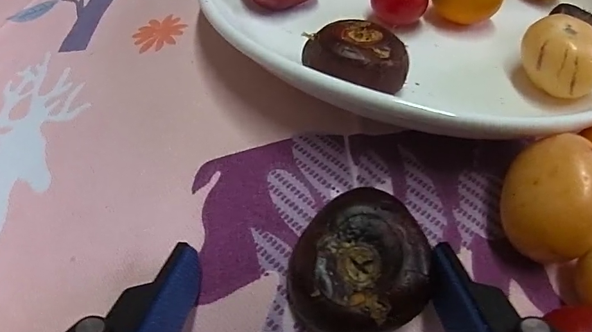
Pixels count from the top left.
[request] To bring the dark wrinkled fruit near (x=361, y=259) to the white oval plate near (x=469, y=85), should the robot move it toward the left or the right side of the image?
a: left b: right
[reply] b: right
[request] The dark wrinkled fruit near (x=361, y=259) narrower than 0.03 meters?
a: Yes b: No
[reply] b: No
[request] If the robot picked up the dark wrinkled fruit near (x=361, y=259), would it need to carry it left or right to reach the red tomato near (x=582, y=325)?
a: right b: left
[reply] a: right
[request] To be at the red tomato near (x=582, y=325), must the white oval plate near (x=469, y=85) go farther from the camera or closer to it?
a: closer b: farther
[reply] a: closer
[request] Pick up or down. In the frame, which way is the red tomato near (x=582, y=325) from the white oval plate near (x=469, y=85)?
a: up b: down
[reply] b: down
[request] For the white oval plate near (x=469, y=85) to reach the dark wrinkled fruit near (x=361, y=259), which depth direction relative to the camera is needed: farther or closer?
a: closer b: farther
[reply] a: closer
